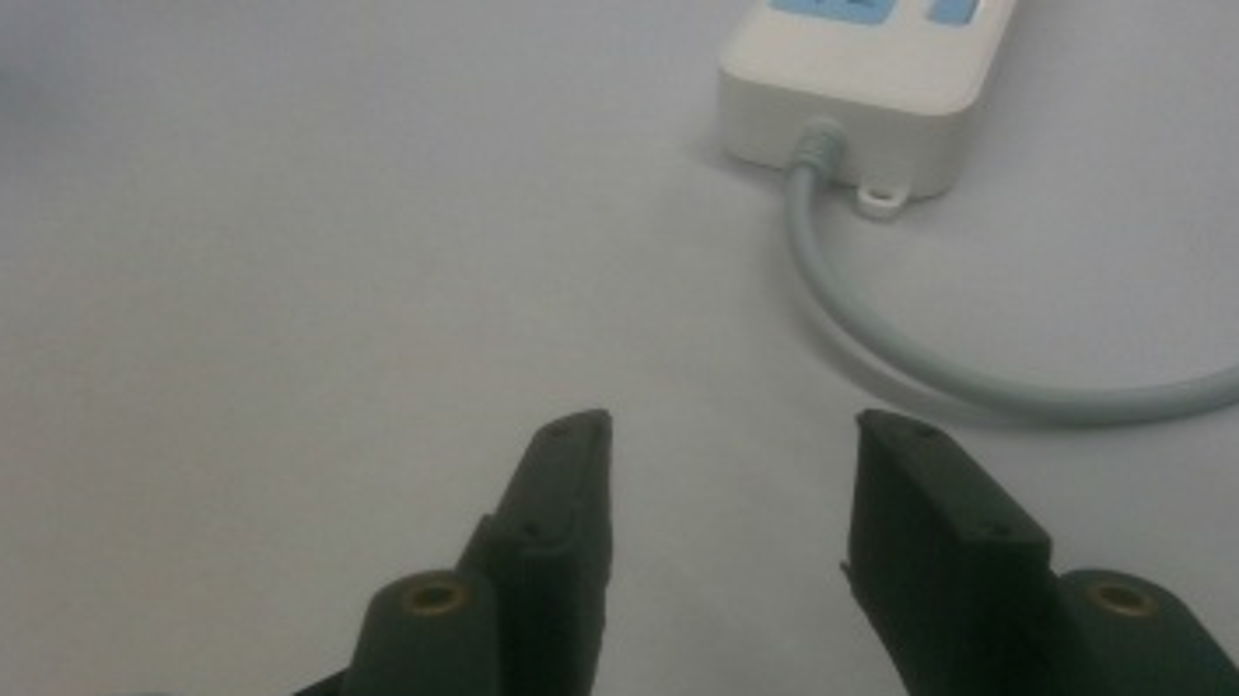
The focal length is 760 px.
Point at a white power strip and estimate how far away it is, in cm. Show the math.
Position in the image: (873, 64)
Edges: (722, 108), (978, 108)
Size in the image = 978 - 722 = 256 px
Real size ≈ 6.7 cm
Distance from the camera = focal length × real size / size in the image = 760 × 6.7 / 256 = 19.9 cm
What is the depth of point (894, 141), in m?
0.20
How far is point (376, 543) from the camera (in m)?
0.17
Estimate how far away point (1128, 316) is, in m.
0.18
